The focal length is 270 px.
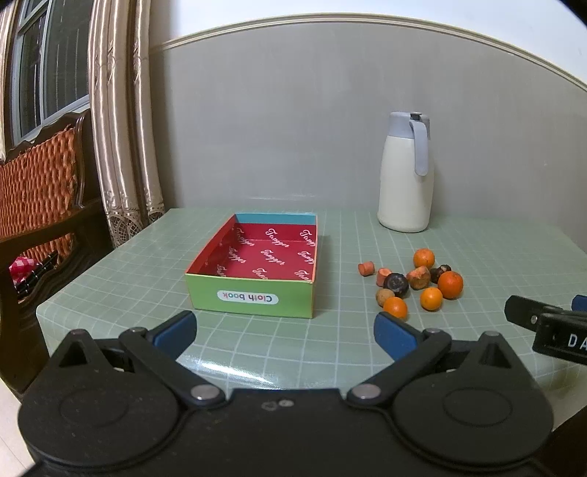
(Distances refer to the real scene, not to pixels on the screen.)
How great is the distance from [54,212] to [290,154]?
851 millimetres

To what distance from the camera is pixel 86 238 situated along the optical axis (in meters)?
0.70

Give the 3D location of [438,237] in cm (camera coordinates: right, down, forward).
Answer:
(33.6, -2.5, 54.7)

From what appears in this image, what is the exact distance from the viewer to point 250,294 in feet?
1.08

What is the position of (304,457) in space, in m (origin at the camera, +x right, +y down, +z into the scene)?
(0.003, 0.039, 0.040)

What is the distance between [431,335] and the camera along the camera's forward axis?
88 mm

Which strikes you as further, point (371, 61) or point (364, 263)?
point (371, 61)

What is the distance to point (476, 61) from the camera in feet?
1.55

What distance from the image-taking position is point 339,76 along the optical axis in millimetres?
589

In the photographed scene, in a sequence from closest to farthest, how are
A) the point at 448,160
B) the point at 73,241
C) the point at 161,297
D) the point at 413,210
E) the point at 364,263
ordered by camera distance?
the point at 161,297, the point at 364,263, the point at 413,210, the point at 448,160, the point at 73,241

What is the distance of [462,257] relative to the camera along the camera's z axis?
1.524 ft

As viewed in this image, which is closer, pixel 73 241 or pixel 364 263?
pixel 364 263

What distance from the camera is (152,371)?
6.6cm

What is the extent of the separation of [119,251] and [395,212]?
62.2 cm

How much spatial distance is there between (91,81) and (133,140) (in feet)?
0.93

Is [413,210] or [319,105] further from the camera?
[319,105]

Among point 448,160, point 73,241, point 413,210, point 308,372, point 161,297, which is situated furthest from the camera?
point 73,241

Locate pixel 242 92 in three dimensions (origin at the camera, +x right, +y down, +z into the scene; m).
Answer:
(-0.124, -0.426, 0.652)

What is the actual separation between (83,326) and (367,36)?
859mm

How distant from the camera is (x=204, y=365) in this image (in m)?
0.27

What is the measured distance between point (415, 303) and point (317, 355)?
17.1cm

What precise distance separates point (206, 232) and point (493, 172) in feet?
2.60

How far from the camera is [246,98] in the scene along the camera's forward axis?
65.8 centimetres
